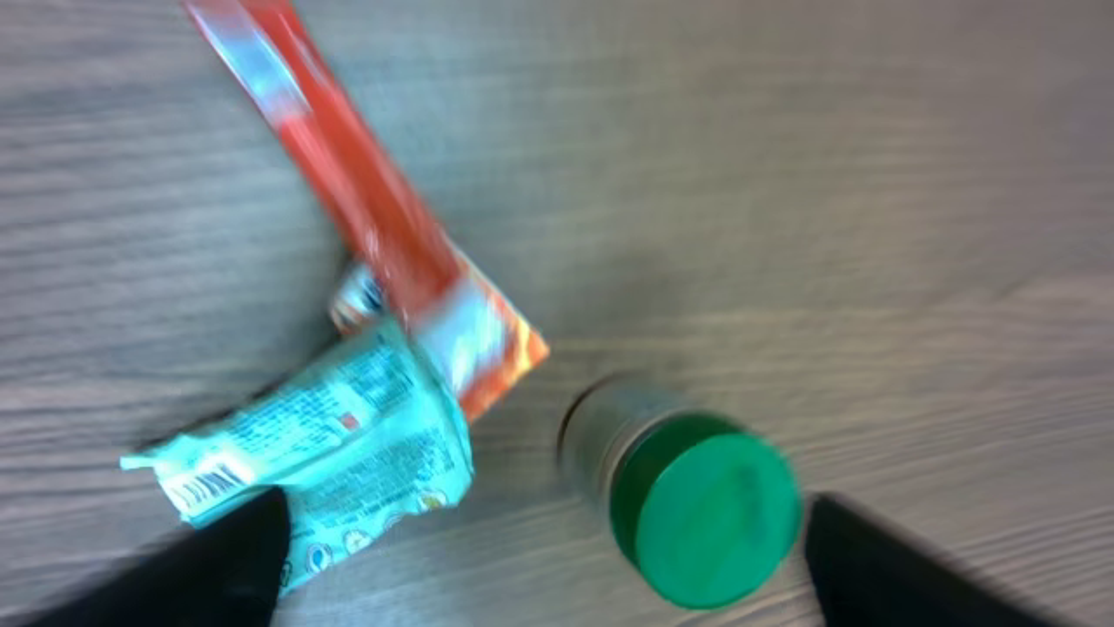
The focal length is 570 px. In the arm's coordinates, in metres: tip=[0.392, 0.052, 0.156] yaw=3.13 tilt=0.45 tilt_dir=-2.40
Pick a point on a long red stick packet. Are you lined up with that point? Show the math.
Long red stick packet: at (484, 347)
Where the gripper would land: (443, 364)
Error right in the image ≈ 0.017 m
Error up in the image ≈ 0.004 m
Image right, in the arm's axes = (cos(yaw), sin(yaw)) = (cos(3.13), sin(3.13)) = (-1.000, 0.012)
Image up, in the arm's axes = (-sin(yaw), cos(yaw)) = (-0.012, -1.000)
Move = error right × image right + error up × image up = 0.017 × (-1.000, 0.012) + 0.004 × (-0.012, -1.000) = (-0.017, -0.004) m
Target = tip + move = (0.392, 0.052) + (-0.017, -0.004) = (0.375, 0.048) m
Distance to move = √((-0.017)² + (-0.004)²) = 0.017 m
Lined up (within 0.02 m)? 0.017 < 0.02, so yes
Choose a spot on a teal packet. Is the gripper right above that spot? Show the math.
Teal packet: at (354, 436)
Where the gripper would land: (443, 364)
Error right in the image ≈ -0.033 m
Error up in the image ≈ -0.024 m
Image right, in the arm's axes = (cos(yaw), sin(yaw)) = (cos(3.13), sin(3.13)) = (-1.000, 0.012)
Image up, in the arm's axes = (-sin(yaw), cos(yaw)) = (-0.012, -1.000)
Move = error right × image right + error up × image up = -0.033 × (-1.000, 0.012) + (-0.024) × (-0.012, -1.000) = (0.033, 0.024) m
Target = tip + move = (0.392, 0.052) + (0.033, 0.024) = (0.425, 0.076) m
Distance to move = √(0.033² + 0.024²) = 0.041 m
Lined up (within 0.02 m)? 0.041 ≥ 0.02, so no
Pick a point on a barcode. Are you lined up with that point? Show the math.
Barcode: at (211, 485)
Where the gripper would land: (443, 364)
Error right in the image ≈ -0.082 m
Error up in the image ≈ -0.042 m
Image right, in the arm's axes = (cos(yaw), sin(yaw)) = (cos(3.13), sin(3.13)) = (-1.000, 0.012)
Image up, in the arm's axes = (-sin(yaw), cos(yaw)) = (-0.012, -1.000)
Move = error right × image right + error up × image up = -0.082 × (-1.000, 0.012) + (-0.042) × (-0.012, -1.000) = (0.083, 0.041) m
Target = tip + move = (0.392, 0.052) + (0.083, 0.041) = (0.475, 0.093) m
Distance to move = √(0.083² + 0.041²) = 0.093 m
Lined up (within 0.02 m)? 0.093 ≥ 0.02, so no
